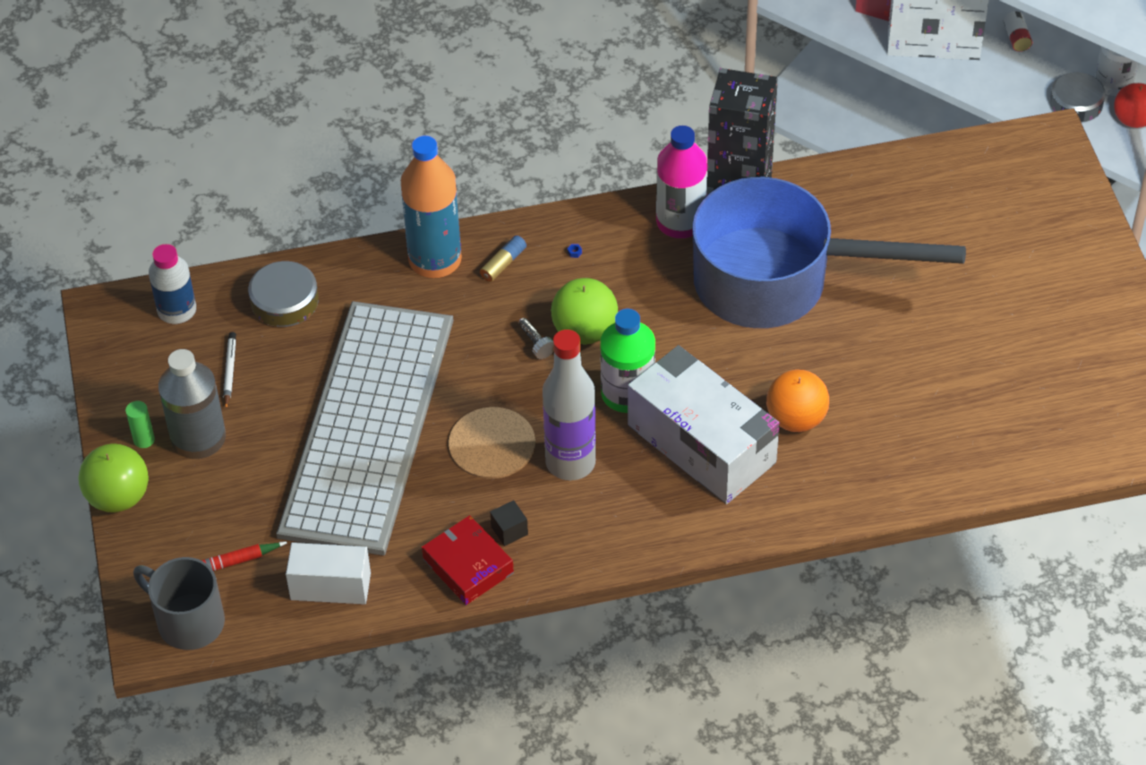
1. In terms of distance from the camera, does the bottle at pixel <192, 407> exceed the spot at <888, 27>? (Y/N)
N.
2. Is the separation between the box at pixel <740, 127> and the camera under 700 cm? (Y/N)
Y.
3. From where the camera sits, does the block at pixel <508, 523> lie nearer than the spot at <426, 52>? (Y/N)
Y.
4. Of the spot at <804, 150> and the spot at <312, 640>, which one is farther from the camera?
spot at <804, 150>
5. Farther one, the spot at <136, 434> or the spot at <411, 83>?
spot at <411, 83>
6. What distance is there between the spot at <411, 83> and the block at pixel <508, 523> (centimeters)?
174
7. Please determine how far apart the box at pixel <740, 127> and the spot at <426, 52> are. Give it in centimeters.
154
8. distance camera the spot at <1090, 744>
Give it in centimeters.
378
